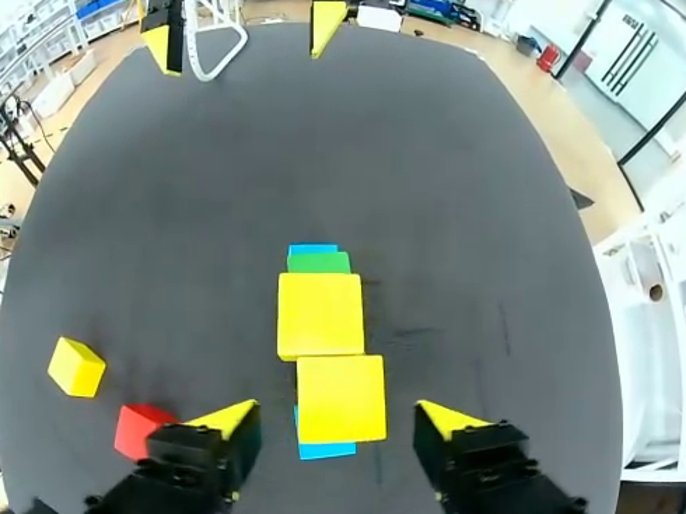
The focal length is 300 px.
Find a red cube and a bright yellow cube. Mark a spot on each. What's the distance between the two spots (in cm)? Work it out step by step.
Red cube: pixel (137, 420), depth: about 12.7 cm
Bright yellow cube: pixel (318, 306), depth: about 10.4 cm
Offset across the image: about 12.8 cm
Depth offset = 12.7 - 10.4 = 2.3 cm
Distance = sqrt(offset across the image^2 + depth offset^2) = sqrt(12.8^2 + 2.3^2) = 13.0 cm
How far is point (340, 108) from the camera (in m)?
0.26
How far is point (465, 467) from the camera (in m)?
0.07
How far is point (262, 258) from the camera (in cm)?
19.7
